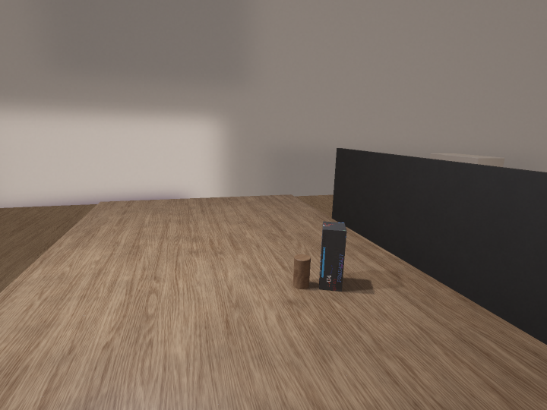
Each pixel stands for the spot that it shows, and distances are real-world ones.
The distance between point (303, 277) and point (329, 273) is 4.9 centimetres.
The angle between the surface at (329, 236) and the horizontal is 90°.
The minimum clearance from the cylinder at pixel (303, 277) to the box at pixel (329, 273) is 1.9 centimetres.
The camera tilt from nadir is 76°.
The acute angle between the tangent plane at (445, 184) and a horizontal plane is 90°.
